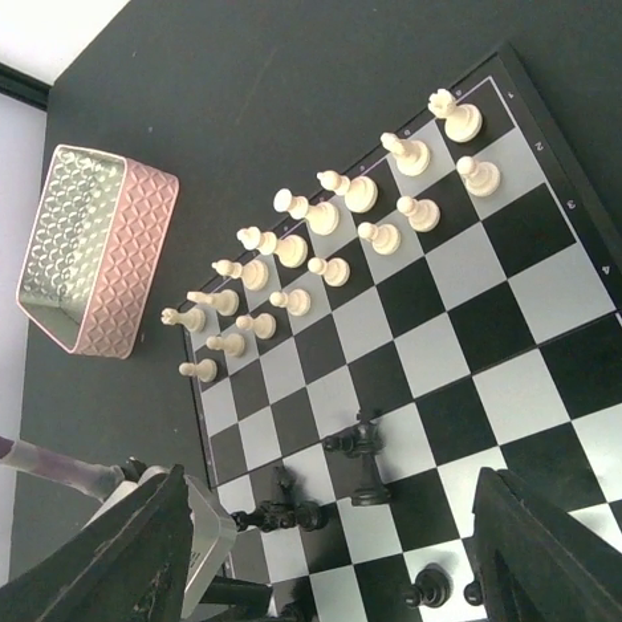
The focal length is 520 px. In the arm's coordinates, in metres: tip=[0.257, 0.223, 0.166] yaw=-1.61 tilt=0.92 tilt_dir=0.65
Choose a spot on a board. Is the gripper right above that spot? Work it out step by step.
Board: at (512, 344)
Where the gripper would land: (566, 462)
Gap right in the picture ≈ -0.017 m
Gap up in the picture ≈ 0.048 m
Picture right, in the arm's axes = (cos(yaw), sin(yaw)) = (cos(-1.61), sin(-1.61)) = (-0.039, -0.999)
Picture up, in the arm's axes = (-sin(yaw), cos(yaw)) = (0.999, -0.039)
Move = gap right × picture right + gap up × picture up = -0.017 × (-0.039, -0.999) + 0.048 × (0.999, -0.039) = (0.049, 0.015) m
New position = tip + move = (0.257, 0.223) + (0.049, 0.015) = (0.306, 0.238) m
Length of the move = √(0.049² + 0.015²) = 0.051 m
Lined up (within 0.02 m)? 0.051 ≥ 0.02, so no
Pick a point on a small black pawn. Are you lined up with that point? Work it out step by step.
Small black pawn: at (430, 590)
Where the gripper would land: (566, 462)
Gap right in the picture ≈ -0.059 m
Gap up in the picture ≈ -0.055 m
Picture right, in the arm's axes = (cos(yaw), sin(yaw)) = (cos(-1.61), sin(-1.61)) = (-0.039, -0.999)
Picture up, in the arm's axes = (-sin(yaw), cos(yaw)) = (0.999, -0.039)
Move = gap right × picture right + gap up × picture up = -0.059 × (-0.039, -0.999) + (-0.055) × (0.999, -0.039) = (-0.053, 0.061) m
New position = tip + move = (0.257, 0.223) + (-0.053, 0.061) = (0.204, 0.284) m
Length of the move = √((-0.053)² + 0.061²) = 0.081 m
Lined up (within 0.02 m)? 0.081 ≥ 0.02, so no
